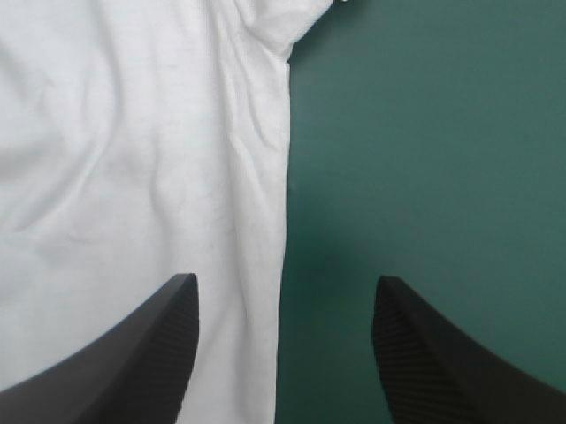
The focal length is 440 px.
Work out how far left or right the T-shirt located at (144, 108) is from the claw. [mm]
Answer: Close to 67 mm to the left.
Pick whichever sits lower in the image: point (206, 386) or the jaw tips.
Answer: In the image, point (206, 386) appears lower than the jaw tips.
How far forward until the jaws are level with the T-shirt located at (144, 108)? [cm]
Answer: About 10.5 cm, forward only.
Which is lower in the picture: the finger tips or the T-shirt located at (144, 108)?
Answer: The finger tips are lower in the picture.
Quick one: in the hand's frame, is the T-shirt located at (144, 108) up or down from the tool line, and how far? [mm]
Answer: Move the gripper 37 mm up.
